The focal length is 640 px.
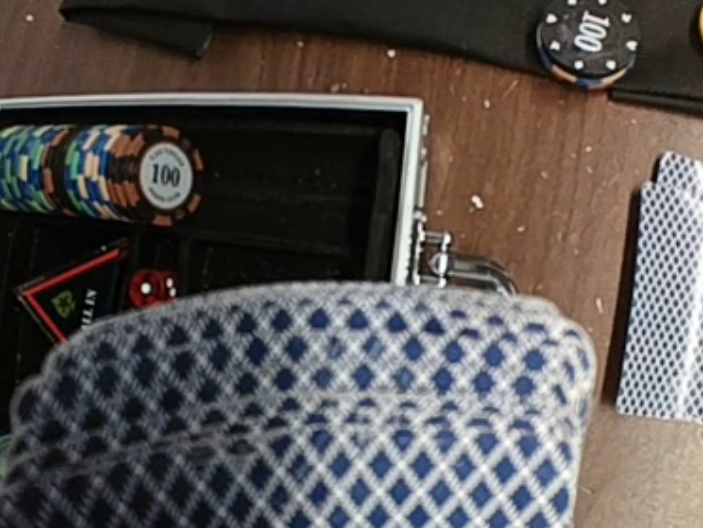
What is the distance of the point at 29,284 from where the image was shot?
271 millimetres

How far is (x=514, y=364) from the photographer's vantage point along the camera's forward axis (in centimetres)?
6.0

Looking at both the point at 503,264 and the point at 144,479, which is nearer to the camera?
the point at 144,479

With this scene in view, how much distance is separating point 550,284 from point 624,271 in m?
0.029

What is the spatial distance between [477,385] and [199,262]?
0.673 feet

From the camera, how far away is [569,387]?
0.199 feet

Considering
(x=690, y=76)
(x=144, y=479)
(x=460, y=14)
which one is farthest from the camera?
(x=460, y=14)

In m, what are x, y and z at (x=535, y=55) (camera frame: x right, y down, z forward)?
(0.073, -0.081, 0.234)

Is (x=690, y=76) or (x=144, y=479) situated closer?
(x=144, y=479)

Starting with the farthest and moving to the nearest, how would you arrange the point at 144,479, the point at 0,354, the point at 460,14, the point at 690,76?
the point at 0,354 > the point at 460,14 > the point at 690,76 > the point at 144,479

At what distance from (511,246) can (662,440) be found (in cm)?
9.3

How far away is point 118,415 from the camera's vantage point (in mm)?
54

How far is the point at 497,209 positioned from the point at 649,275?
2.44 inches

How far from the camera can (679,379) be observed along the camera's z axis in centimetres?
20.6

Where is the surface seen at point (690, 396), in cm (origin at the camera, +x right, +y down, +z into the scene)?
(12.3, 4.8, 20.5)

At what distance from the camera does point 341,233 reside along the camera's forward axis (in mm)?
241

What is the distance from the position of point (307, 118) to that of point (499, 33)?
8.5 centimetres

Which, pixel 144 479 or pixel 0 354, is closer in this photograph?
pixel 144 479

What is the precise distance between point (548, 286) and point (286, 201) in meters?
0.107

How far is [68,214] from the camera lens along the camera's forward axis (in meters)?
0.254

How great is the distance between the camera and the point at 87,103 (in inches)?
9.77

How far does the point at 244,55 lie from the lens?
10.65 inches

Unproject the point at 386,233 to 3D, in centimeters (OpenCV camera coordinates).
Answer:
(1.2, -1.0, 21.1)
